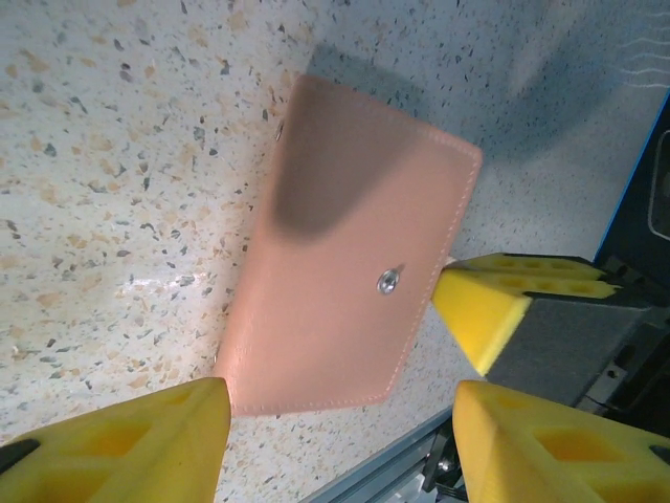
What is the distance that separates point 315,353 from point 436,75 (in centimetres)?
11.9

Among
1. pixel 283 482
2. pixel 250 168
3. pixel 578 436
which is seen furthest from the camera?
pixel 283 482

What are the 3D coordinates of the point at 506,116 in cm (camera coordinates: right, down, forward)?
(9.3, -7.3, 22.0)

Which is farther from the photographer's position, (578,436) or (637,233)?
(637,233)

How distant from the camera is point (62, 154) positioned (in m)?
0.09

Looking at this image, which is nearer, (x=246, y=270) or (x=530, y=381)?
(x=246, y=270)

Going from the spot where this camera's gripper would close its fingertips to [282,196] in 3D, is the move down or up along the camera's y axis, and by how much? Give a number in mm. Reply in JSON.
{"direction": "up", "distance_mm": 49}

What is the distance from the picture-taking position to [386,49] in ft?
0.46

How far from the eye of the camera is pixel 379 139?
0.12 metres

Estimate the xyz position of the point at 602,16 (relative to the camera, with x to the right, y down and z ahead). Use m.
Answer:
(0.174, -0.153, 0.263)

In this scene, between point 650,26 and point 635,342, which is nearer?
point 635,342

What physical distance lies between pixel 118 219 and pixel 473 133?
16.8cm

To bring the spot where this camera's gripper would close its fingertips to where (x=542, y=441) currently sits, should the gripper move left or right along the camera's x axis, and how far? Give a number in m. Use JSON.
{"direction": "right", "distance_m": 0.034}

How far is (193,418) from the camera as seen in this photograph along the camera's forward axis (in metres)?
0.07

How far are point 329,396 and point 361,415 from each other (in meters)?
0.09

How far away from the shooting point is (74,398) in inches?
4.19

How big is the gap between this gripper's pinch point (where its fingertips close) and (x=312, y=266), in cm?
4.3

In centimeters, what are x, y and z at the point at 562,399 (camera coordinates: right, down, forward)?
(8.2, 5.4, 14.6)

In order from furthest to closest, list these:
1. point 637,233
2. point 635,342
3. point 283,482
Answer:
point 637,233, point 283,482, point 635,342

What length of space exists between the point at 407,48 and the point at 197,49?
81 millimetres

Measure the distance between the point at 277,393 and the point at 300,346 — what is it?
1.8cm

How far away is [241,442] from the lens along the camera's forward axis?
0.16 m

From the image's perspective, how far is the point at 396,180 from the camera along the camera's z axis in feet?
0.43

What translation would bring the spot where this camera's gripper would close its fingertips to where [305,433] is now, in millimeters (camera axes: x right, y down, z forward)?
(-15, 53, 101)

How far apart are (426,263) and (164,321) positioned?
0.10m

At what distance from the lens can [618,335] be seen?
0.444 feet

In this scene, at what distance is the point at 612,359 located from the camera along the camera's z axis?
0.475 feet
